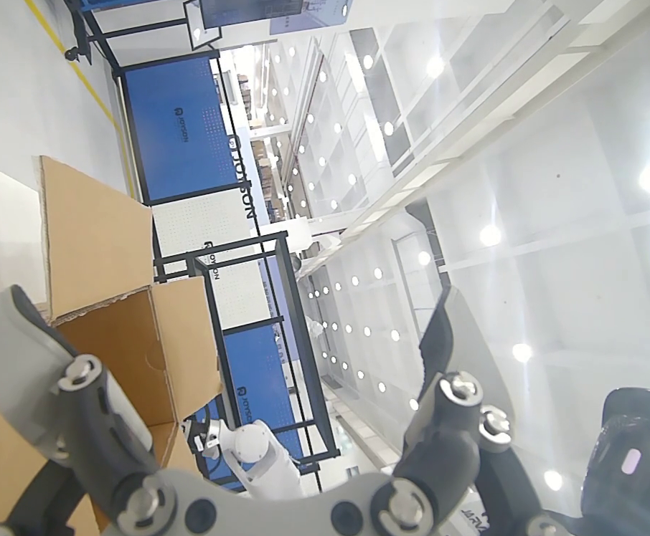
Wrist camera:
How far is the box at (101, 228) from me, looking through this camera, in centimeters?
Close to 29.7 cm.
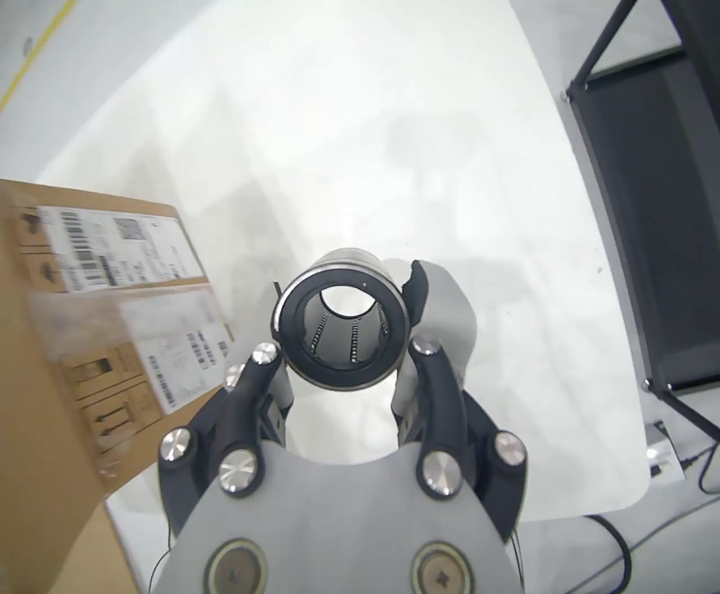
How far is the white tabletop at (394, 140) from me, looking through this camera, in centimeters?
Close to 22.7 cm.
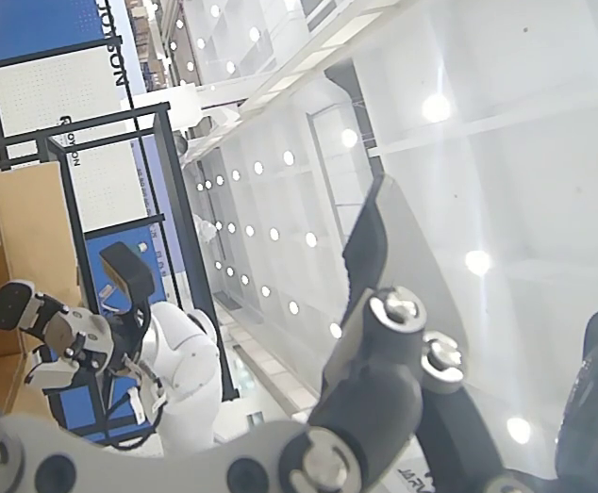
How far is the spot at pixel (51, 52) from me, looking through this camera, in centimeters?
Close to 277.1 cm.
